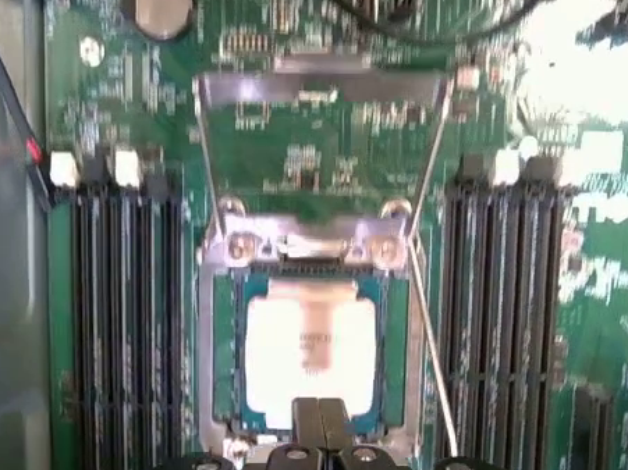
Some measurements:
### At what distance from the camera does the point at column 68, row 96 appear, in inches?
7.2in

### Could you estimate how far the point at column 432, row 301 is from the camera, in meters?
0.187m

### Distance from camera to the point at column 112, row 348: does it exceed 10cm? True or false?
true

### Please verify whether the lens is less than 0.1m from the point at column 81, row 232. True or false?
false

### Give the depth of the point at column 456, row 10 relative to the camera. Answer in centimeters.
18.6cm

